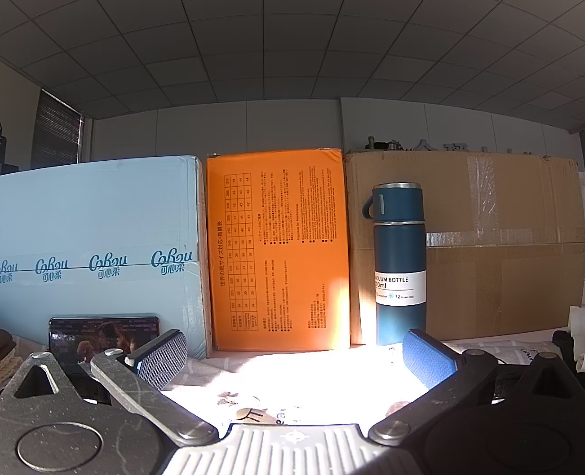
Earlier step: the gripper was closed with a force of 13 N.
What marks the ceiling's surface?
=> The ceiling is marked by a grid of lines between its panels.
Which of the two, the point at (432, 169) or the blue vacuum bottle at (398, 258), is further from the camera? Answer in a sentence.
=> In terms of distance to the camera, between the point at (432, 169) and the blue vacuum bottle at (398, 258) the larger belongs to the point at (432, 169).
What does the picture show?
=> A gripper faces a table where a blue vacuum bottle and a phone with a lit screen stand in front of light blue, orange and brown boxes.
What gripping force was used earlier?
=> The gripper was closed with a force of 13 N.
what depth is the orange box at (277, 249) at
Report lengths in m. Answer in a sentence.
=> The distance between the lens and the orange box at (277, 249) is 0.459 m.
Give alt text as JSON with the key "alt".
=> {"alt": "Wide-angle gripper view of a dark blue bottle and a phone in front of three large boxes"}
